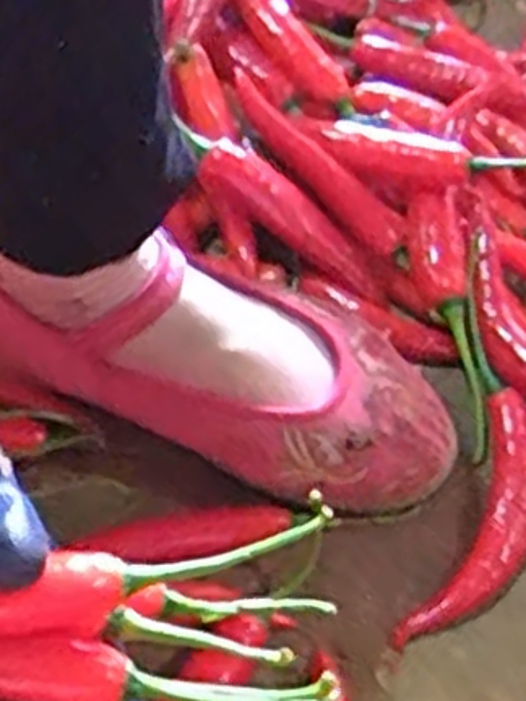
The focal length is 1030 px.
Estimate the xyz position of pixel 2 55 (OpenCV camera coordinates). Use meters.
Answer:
(-0.088, -0.100, 0.357)

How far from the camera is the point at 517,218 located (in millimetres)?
519

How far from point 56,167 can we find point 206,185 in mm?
122

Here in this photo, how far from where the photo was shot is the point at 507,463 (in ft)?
1.42

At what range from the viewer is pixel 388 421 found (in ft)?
1.37

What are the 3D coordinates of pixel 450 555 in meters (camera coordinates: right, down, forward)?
(0.080, 0.087, 0.431)

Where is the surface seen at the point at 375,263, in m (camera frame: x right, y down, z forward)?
(0.054, -0.041, 0.487)

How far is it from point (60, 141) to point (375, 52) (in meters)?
0.24

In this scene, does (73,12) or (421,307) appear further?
(421,307)

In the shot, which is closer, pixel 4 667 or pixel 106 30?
pixel 4 667

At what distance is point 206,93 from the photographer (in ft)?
1.61

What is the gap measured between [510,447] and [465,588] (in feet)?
0.22

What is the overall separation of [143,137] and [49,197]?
0.151 ft

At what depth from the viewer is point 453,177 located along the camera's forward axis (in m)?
0.47

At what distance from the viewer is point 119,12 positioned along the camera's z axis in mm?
334

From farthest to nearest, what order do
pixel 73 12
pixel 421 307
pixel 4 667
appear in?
pixel 421 307
pixel 73 12
pixel 4 667

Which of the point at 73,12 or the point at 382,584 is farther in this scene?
the point at 382,584

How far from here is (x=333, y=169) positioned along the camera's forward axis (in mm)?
488

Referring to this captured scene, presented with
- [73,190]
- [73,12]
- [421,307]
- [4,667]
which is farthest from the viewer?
[421,307]

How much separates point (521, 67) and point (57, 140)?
0.30 metres

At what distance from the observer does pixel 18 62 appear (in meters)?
0.36

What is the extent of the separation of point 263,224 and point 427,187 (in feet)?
0.26

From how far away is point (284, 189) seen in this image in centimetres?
47.8
